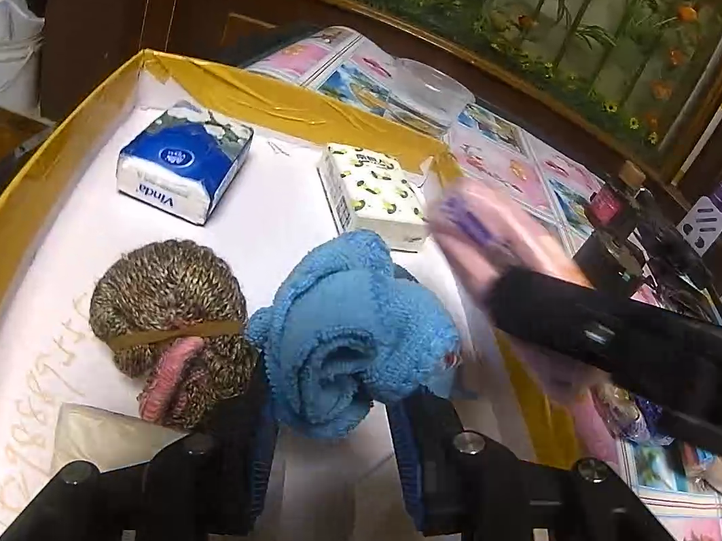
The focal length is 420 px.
Comparing how far the lemon-print tissue pack at (370, 194) and the blue tissue pack at (183, 170) are from the camera, the nearer is the blue tissue pack.
From the image, the width of the rolled blue towel is estimated at 4.7 cm.
In the comparison between the white bucket and the gold-edged tray, the closer to the camera is the gold-edged tray.
